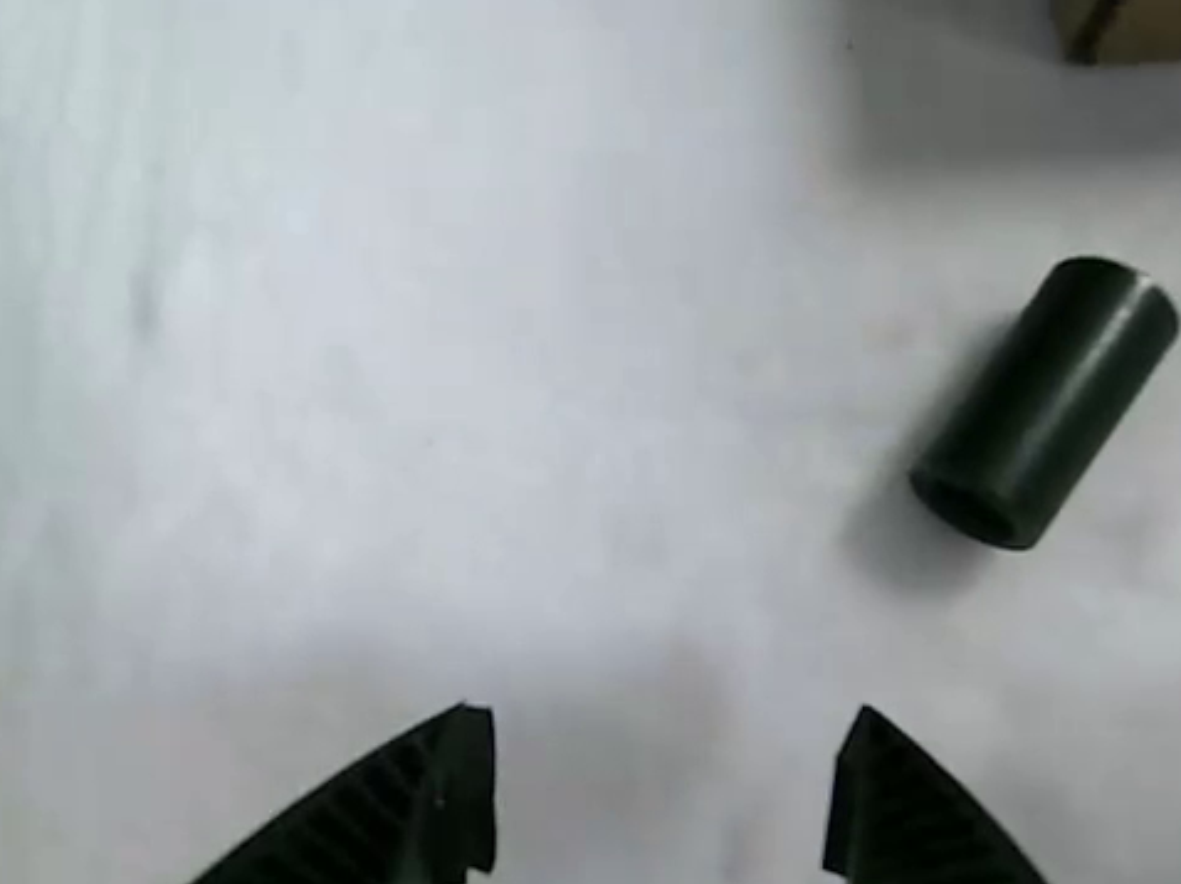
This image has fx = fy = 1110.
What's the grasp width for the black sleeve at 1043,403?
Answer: Around 0.017 m across.
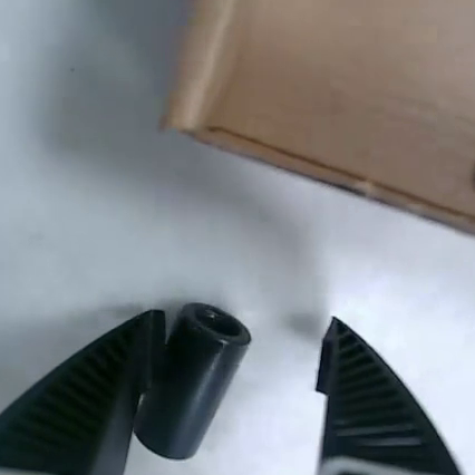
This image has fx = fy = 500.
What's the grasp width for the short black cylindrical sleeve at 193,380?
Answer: Around 0.017 m across.
